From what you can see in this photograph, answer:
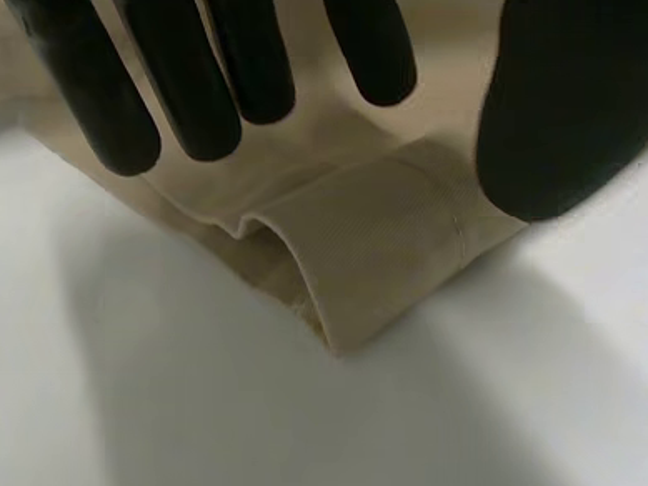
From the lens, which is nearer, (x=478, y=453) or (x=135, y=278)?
(x=478, y=453)

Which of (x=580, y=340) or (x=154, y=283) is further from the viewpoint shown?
(x=154, y=283)

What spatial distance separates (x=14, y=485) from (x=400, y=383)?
0.08 meters

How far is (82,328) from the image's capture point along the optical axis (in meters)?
0.16

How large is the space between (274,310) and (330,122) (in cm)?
6.8

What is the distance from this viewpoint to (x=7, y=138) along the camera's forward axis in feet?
0.79

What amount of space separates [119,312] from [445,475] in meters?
0.09

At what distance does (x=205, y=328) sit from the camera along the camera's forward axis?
0.15 m

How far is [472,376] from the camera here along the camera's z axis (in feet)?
0.41

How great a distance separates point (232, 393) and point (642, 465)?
2.98 inches

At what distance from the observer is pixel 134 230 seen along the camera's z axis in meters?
0.18

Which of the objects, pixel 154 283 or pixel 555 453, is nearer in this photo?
pixel 555 453

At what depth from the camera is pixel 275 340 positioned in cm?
14.2

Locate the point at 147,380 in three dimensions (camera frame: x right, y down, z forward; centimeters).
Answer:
(-3.9, 3.0, 14.5)

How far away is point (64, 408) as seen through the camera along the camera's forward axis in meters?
0.14

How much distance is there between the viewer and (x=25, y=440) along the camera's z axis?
0.467 ft

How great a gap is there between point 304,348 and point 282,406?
0.045 ft

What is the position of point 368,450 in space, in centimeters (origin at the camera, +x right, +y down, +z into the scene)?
(0.8, 3.7, 12.0)

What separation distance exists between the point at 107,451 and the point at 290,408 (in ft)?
0.13

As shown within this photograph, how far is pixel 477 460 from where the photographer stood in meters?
0.11

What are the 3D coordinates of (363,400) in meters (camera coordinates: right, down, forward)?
(0.008, 0.030, 0.127)
